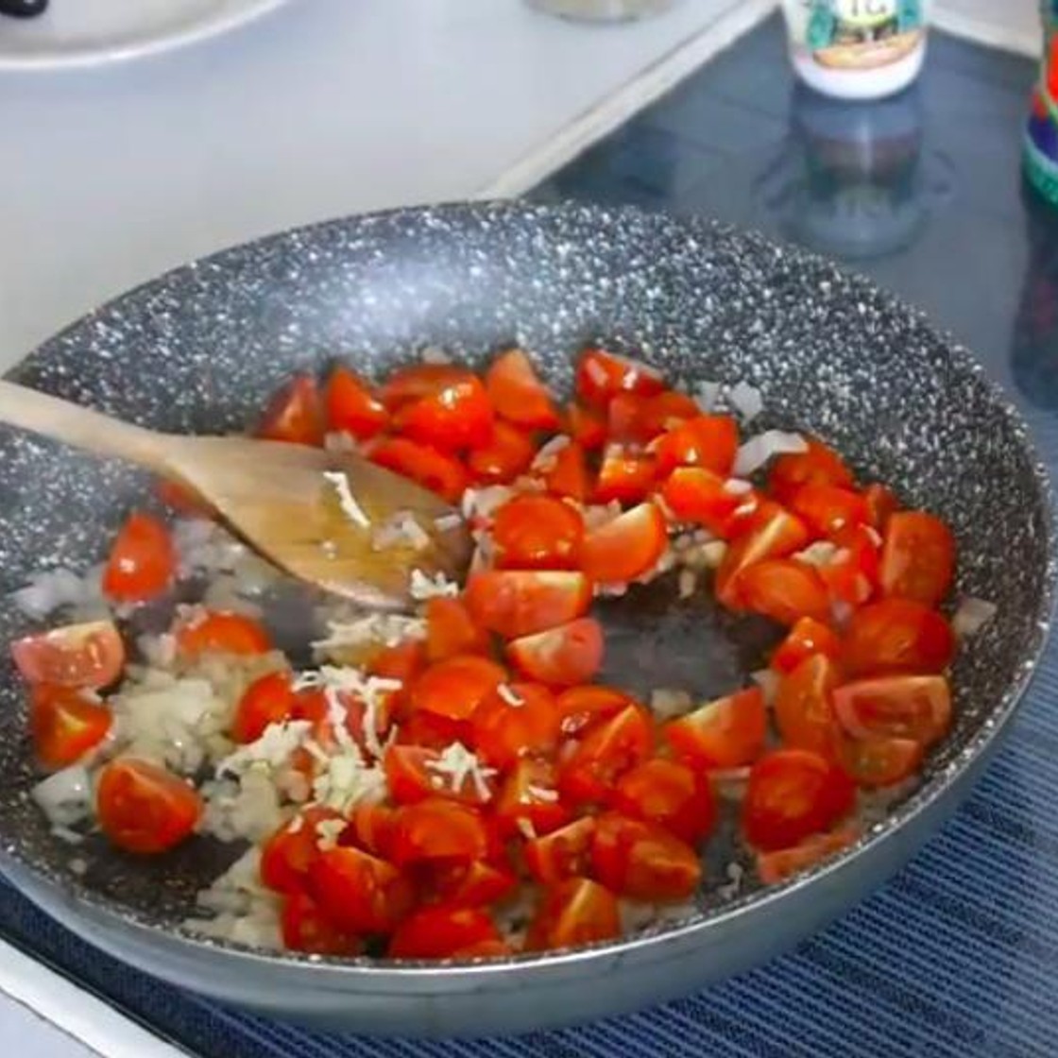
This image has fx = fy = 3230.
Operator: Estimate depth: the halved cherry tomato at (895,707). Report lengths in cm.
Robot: 79.6 centimeters
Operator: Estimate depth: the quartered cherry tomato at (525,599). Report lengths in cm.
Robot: 83.4 centimeters
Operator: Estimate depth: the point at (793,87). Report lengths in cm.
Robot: 103.8 centimeters
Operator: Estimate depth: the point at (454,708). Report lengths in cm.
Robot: 80.3 centimeters
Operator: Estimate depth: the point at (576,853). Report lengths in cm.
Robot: 77.0 centimeters
